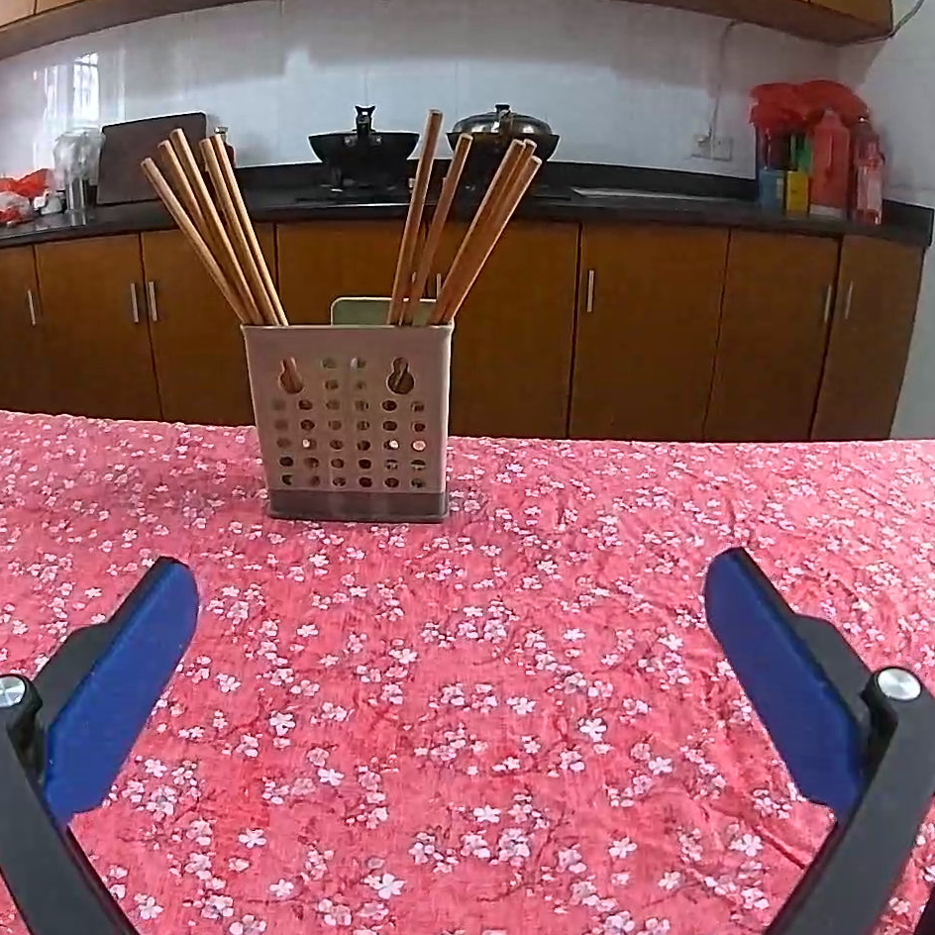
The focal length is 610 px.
Which sits closer to the camera, the red floral cloth near (472, 770) or the chopstick near (412, 233), in this frame?

the red floral cloth

How wide must the gripper open to fit around the perforated utensil holder near (357, 443)?

13cm

I want to know how far the perforated utensil holder near (357, 443) is from the camera.

40cm

